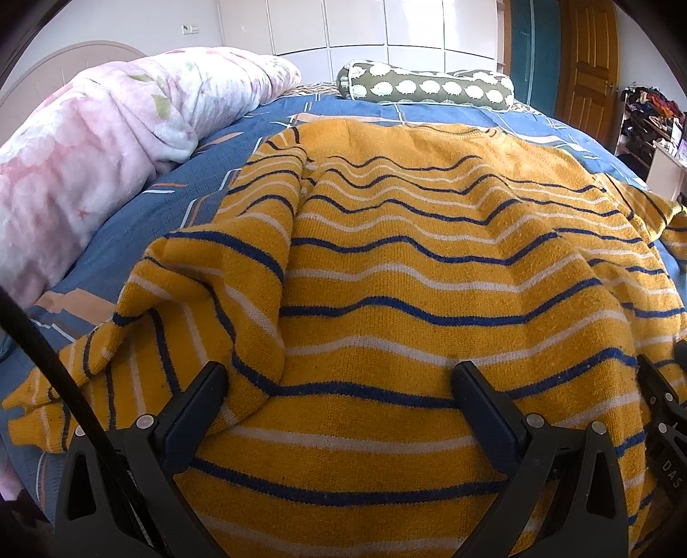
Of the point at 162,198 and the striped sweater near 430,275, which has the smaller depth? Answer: The striped sweater near 430,275.
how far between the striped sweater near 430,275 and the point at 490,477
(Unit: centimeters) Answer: 10.1 cm.
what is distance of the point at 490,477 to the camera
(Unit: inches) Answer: 2.6 in.
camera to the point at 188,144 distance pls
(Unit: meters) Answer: 0.306 m.
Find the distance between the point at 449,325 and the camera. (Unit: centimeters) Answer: 11.5 cm.
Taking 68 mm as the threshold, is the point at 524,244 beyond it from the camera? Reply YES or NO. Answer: YES.
